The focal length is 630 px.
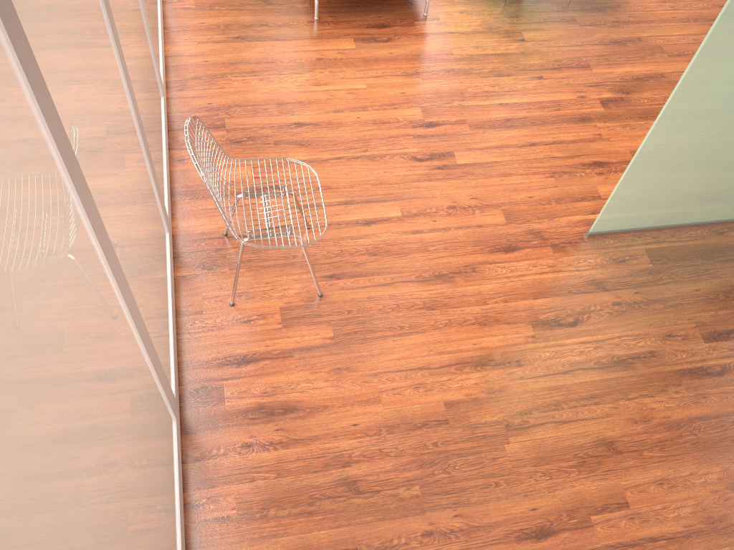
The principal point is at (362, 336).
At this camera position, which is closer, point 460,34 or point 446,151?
point 446,151

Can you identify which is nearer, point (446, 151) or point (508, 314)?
point (508, 314)

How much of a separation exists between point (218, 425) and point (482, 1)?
3721 mm

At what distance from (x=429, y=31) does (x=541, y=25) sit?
84cm

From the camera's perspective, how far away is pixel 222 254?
10.8 ft

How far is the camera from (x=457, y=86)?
4129 millimetres

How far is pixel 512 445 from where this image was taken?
288cm

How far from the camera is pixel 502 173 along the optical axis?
3758 mm

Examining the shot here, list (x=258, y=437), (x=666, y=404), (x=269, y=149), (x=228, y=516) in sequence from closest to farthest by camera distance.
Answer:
1. (x=228, y=516)
2. (x=258, y=437)
3. (x=666, y=404)
4. (x=269, y=149)

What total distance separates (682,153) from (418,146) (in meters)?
1.45

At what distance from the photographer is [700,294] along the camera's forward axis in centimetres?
341

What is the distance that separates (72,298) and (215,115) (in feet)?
8.95

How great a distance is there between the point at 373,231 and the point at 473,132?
1.04 metres

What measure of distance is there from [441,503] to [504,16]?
3.62 m

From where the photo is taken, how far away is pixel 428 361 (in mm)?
3071

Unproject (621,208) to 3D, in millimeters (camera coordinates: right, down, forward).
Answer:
(1391, -689, 3392)

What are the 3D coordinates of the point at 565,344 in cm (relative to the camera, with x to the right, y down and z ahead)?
(102, 4, 319)

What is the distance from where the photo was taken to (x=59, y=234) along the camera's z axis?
1349mm

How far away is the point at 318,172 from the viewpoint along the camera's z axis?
3640mm

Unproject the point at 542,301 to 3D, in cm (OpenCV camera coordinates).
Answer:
(94, -18, 331)

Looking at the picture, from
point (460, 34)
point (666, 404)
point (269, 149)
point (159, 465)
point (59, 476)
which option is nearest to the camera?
point (59, 476)

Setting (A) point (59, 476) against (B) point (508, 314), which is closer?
(A) point (59, 476)

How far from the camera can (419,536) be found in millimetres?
2641
